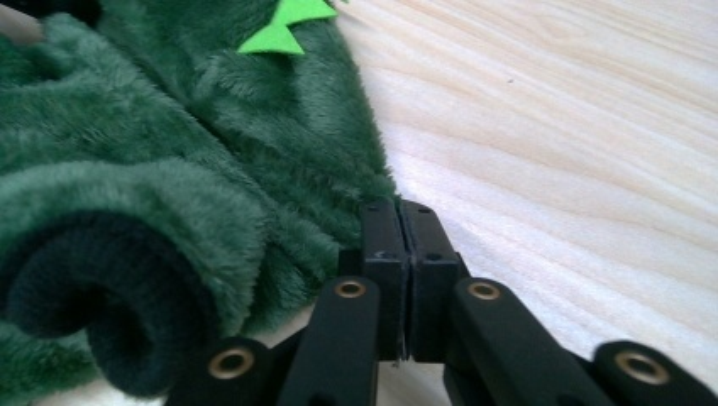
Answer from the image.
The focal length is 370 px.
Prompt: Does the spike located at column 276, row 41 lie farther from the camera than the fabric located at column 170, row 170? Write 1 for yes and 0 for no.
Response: 1

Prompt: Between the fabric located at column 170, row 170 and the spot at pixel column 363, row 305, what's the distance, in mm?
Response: Around 55mm

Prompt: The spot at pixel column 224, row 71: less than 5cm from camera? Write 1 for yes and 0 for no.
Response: 0

